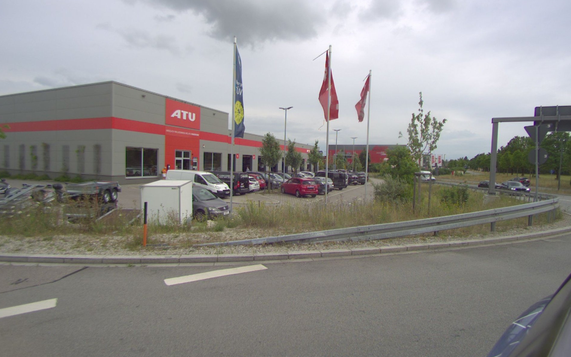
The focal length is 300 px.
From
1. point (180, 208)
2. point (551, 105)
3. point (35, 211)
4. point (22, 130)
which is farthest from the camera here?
point (22, 130)

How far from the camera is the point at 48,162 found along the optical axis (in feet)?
100

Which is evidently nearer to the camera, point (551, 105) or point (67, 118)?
point (551, 105)

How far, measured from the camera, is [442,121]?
1227 centimetres

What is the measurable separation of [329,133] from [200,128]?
1065 inches

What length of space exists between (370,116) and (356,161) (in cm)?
4647

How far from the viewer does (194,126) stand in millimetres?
36002

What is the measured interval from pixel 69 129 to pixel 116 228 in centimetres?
2773

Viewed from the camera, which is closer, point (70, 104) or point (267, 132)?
point (267, 132)

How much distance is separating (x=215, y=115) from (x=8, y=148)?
23648 millimetres

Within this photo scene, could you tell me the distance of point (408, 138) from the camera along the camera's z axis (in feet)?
40.3

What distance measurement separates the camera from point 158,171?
31.3 m

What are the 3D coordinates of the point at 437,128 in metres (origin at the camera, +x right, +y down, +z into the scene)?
(6.20, -1.96, 12.19)

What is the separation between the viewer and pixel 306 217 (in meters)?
9.73

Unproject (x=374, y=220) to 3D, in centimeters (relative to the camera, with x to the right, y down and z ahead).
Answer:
(266, 121, 896)

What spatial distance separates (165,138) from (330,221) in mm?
28052

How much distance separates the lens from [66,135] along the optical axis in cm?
2916

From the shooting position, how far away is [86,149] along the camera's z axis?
1100 inches

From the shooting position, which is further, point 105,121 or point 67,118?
point 67,118

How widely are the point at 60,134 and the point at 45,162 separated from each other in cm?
380

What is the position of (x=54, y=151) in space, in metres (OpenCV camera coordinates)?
(-23.49, -2.61, 30.08)

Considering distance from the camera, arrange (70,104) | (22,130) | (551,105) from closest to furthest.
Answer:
(551,105) < (70,104) < (22,130)

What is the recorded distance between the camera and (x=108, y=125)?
87.1 feet
